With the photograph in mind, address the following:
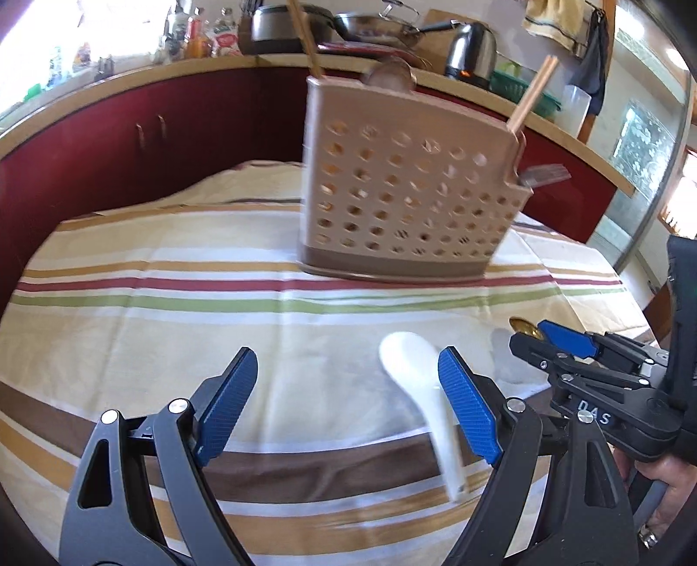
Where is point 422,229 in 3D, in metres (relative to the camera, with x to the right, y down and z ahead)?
(0.055, -0.038, 0.192)

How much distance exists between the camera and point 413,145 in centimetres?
14.4

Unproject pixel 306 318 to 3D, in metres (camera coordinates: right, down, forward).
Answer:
(-0.030, 0.027, 0.187)

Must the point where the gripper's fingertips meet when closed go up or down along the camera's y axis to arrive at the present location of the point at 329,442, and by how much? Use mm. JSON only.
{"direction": "down", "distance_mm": 55}

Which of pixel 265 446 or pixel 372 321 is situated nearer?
pixel 265 446

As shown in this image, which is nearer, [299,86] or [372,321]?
[372,321]

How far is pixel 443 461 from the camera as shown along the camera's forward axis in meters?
0.123

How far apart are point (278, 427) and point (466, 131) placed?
0.207 metres

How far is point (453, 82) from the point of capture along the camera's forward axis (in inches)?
17.86

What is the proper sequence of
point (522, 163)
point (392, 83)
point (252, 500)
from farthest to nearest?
1. point (522, 163)
2. point (392, 83)
3. point (252, 500)

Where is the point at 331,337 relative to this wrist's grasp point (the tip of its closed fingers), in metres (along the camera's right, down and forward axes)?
(-0.012, 0.003, 0.049)

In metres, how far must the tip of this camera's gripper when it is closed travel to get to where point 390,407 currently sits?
0.053

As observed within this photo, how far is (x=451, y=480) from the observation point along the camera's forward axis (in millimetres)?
115

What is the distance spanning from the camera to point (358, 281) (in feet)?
0.726

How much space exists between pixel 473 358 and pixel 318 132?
0.619ft

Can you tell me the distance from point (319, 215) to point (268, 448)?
0.153m

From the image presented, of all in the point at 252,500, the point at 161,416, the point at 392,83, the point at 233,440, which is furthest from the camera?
the point at 392,83

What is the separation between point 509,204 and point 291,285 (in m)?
0.188

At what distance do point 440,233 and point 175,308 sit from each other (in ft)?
0.691

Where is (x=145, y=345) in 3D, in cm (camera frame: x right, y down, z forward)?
(-14.3, 4.5, 14.5)

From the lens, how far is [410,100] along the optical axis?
122 mm

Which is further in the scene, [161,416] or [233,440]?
[233,440]

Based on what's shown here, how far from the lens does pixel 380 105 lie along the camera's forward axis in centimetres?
12.5

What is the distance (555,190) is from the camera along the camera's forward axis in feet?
1.690

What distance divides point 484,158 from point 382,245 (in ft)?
0.327

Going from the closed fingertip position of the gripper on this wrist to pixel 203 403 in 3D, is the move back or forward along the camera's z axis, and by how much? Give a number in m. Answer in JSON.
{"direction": "back", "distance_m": 0.058}

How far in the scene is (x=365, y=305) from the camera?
0.668 ft
